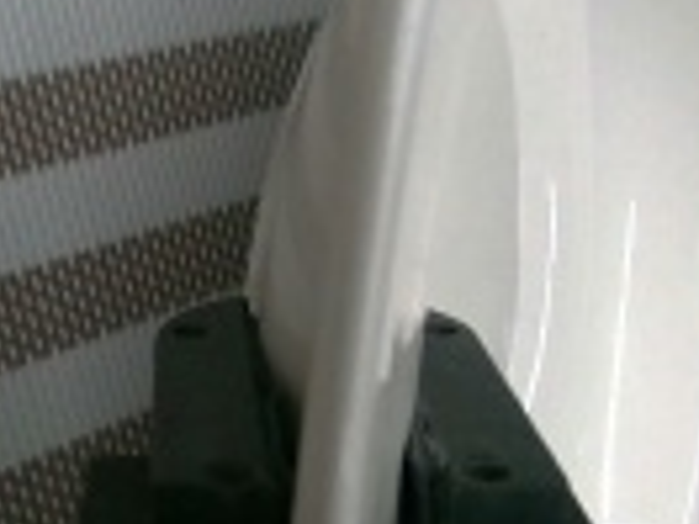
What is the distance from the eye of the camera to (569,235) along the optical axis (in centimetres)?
18.8

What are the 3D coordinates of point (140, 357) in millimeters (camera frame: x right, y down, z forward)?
(-27, 13, 148)

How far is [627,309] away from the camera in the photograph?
7.61 inches

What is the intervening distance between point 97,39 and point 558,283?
8.4 cm

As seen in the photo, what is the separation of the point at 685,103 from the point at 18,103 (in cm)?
10.4

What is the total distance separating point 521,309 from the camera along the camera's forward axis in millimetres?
186

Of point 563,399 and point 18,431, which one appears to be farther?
point 563,399

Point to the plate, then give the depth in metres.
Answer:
(606, 92), 0.183 metres

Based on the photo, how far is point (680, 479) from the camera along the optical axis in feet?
0.649

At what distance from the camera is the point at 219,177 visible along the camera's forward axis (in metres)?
0.158

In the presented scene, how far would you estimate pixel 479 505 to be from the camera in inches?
2.95

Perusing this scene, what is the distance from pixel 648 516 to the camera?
0.200 m

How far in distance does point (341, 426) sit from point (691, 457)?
0.138 meters

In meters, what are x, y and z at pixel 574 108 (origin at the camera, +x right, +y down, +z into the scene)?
(0.033, -0.023, 0.182)

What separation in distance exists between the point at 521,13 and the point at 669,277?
5.1 centimetres

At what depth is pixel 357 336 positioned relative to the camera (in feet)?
0.238
